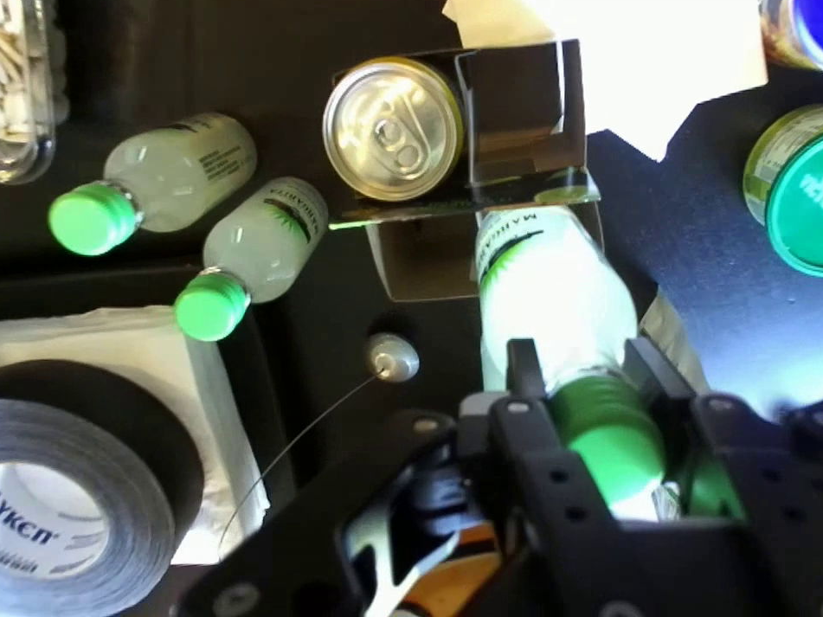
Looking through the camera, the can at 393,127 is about 26 centimeters away.
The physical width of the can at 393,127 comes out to 6 centimeters.
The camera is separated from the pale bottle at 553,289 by 19 centimeters.
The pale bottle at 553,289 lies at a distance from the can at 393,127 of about 11 centimeters.
